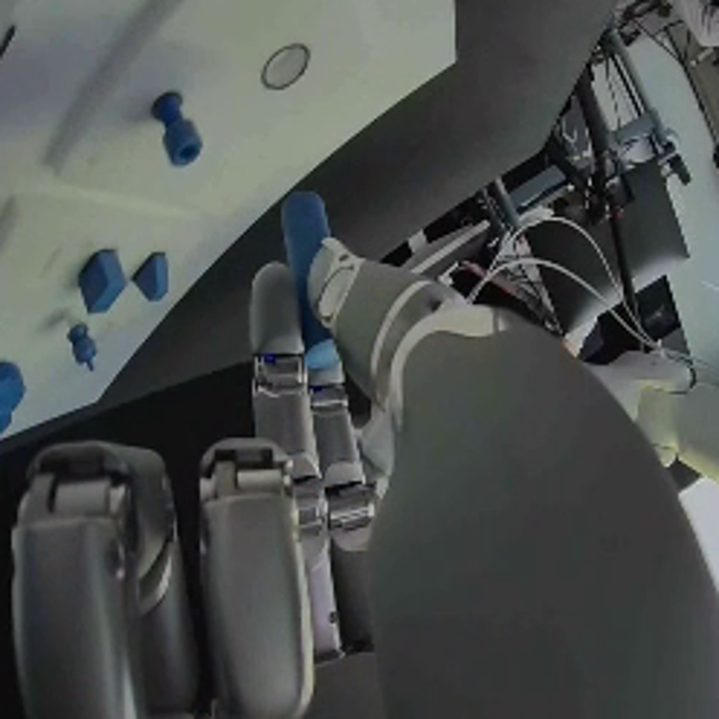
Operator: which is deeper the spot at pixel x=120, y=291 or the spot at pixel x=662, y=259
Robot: The spot at pixel x=662, y=259, it's more distant.
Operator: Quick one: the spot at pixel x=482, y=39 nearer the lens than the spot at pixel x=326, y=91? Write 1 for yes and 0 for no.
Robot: 0
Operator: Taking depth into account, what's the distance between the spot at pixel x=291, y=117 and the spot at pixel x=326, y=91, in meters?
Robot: They're about 0.020 metres apart.
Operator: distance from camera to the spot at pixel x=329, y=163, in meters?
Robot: Somewhere near 0.272 metres.
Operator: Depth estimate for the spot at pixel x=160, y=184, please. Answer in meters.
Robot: Estimated at 0.166 metres.
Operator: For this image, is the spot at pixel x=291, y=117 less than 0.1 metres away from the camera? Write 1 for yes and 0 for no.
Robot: 0
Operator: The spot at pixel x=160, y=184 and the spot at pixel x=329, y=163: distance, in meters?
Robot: About 0.135 metres, straight-line.
